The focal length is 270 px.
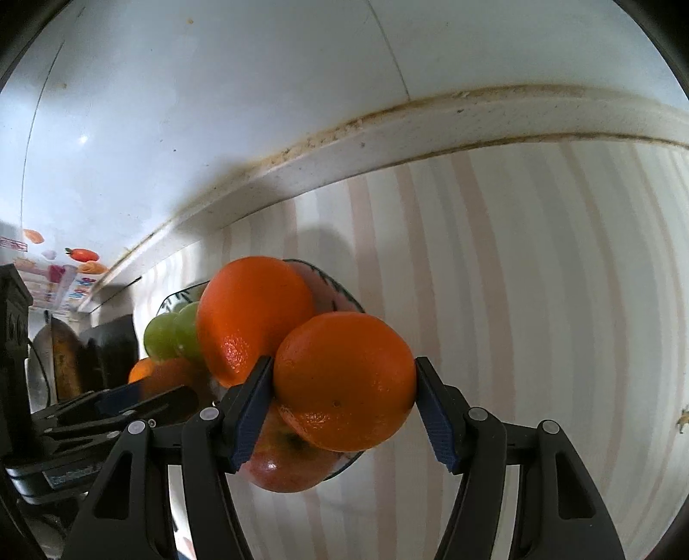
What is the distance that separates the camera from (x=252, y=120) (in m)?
0.138

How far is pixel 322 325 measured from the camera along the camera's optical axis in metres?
0.103

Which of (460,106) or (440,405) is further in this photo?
(460,106)

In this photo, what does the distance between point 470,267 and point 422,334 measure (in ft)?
0.171

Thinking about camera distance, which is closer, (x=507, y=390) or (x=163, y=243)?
(x=507, y=390)

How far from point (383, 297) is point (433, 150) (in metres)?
0.116

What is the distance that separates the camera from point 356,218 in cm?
19.0

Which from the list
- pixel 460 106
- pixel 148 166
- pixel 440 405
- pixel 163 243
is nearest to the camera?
pixel 440 405

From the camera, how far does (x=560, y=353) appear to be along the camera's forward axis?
0.120 metres

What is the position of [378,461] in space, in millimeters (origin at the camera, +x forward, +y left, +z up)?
(157, -24, -117)

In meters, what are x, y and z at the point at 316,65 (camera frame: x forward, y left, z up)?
(0.104, 0.015, 0.123)

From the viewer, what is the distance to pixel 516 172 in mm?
144

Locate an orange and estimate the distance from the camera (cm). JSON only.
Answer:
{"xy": [345, 378], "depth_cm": 9.0}

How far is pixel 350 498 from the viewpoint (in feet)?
0.521

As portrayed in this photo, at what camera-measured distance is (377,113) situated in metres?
0.145

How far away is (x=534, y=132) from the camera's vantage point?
0.436ft

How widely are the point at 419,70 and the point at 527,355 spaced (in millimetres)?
181

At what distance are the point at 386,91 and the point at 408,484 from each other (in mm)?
257
